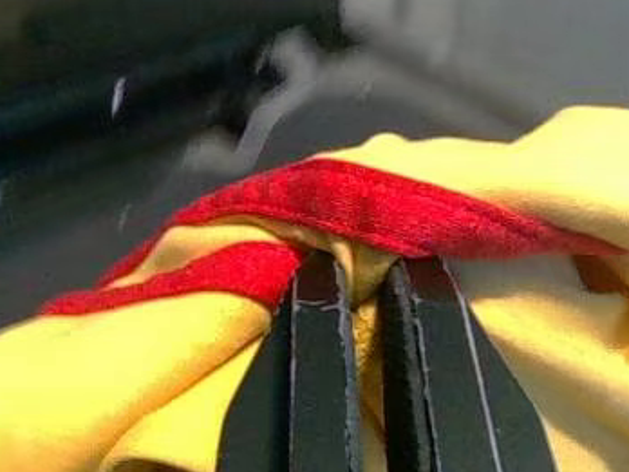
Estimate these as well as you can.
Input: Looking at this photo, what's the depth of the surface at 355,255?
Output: ~0.105 m
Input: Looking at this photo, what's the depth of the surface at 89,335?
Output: ~0.105 m
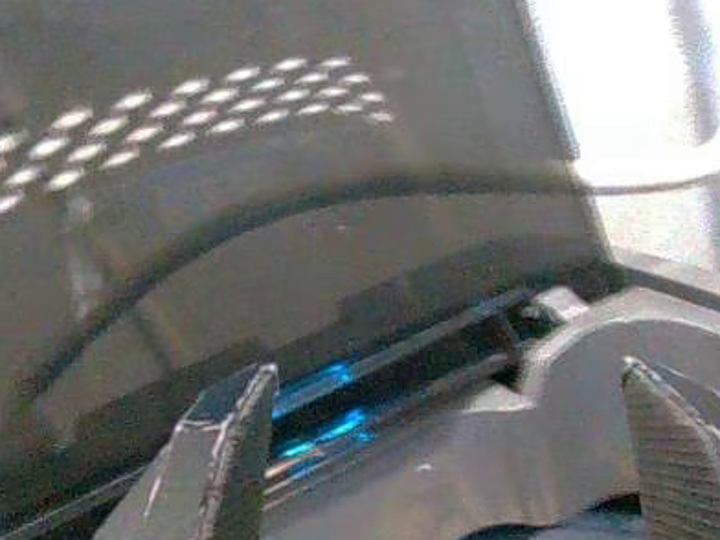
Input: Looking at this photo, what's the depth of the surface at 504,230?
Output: ~0.359 m
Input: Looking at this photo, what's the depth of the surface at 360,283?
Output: ~0.343 m
